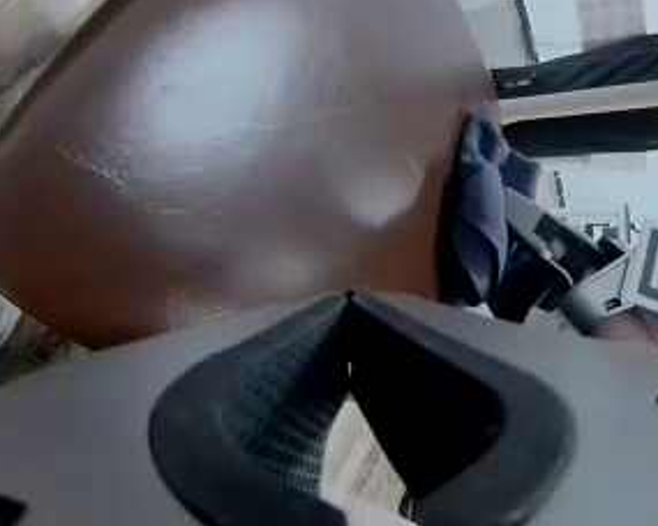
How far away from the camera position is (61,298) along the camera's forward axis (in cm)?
9.5

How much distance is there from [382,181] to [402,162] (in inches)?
1.03

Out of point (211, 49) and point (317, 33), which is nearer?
point (211, 49)

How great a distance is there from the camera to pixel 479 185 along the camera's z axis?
0.249 meters

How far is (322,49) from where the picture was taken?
0.150 m

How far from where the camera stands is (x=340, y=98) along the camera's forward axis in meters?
0.165

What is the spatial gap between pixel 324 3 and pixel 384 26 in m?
0.057

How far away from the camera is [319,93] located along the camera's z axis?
154 mm

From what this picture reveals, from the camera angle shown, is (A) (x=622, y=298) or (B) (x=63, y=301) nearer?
(B) (x=63, y=301)

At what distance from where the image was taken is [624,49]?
76.8 centimetres

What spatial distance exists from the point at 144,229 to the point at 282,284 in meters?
0.068

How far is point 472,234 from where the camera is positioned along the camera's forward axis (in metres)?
0.245

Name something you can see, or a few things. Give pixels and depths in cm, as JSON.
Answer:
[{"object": "blue cloth", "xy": [474, 222], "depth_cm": 24.1}]

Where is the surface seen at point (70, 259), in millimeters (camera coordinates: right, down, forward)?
(-77, 4, 95)

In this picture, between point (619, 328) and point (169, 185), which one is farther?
point (619, 328)

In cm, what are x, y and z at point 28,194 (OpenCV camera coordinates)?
(-8.5, -1.2, 8.2)

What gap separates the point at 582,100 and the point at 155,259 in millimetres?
440

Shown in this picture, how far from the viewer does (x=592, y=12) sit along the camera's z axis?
760mm
